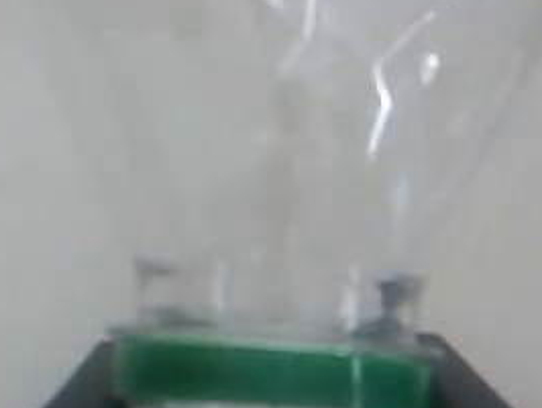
Find the depth of the point at (123, 198). Answer in centimeters. No need to be exact. Answer: Looks like 19 cm.
Straight-line distance, the point at (485, 337) to the point at (123, 198)? Answer in centimeters. No need to be exact. Answer: It's about 7 cm.
How far into the scene is the point at (214, 60), counting from the camera? Answer in centimeters. No need to be exact. Answer: 19 cm from the camera.
The point at (485, 337) — depth? Answer in centimeters. No need to be exact. Answer: Around 19 cm.
How far apart, point to point, are the point at (365, 196) and the point at (214, 60)? Answer in centimeters. No need to be exact. Answer: It's about 4 cm.
